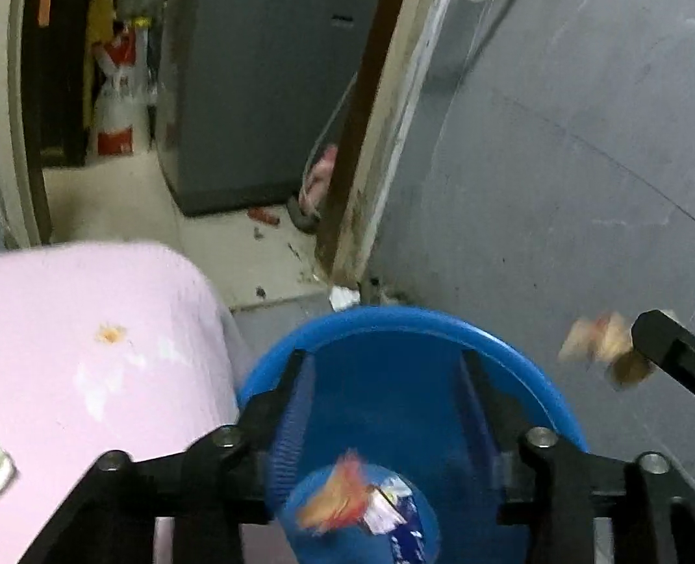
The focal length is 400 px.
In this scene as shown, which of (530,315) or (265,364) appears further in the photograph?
(530,315)

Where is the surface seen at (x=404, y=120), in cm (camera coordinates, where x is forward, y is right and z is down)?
(73.1, 10.8, -31.7)

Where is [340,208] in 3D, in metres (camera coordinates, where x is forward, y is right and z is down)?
(0.912, -0.017, -0.169)

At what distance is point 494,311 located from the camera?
74.0cm

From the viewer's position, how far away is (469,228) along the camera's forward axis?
2.505 ft

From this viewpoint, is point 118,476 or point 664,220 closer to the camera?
point 118,476

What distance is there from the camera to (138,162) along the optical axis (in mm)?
1267

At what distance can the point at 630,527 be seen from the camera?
2.11 inches

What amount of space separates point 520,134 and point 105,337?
26.57 inches

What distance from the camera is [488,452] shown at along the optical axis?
73 millimetres

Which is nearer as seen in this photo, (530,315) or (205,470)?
(205,470)

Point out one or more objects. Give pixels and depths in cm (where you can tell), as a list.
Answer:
- grey wall [671, 113]: 37.2 cm
- blue bucket [534, 393]: 31.0 cm
- grey appliance [274, 54]: 86.6 cm
- doorway [131, 94]: 117.0 cm
- pink-covered table [26, 341]

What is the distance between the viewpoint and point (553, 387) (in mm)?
305

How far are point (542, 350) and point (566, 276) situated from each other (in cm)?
14.8

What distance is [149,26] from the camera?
1.112 metres

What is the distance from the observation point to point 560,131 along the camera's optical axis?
54.2 centimetres

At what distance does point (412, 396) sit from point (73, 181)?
1.315 meters

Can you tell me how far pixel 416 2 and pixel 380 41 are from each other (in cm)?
11.9
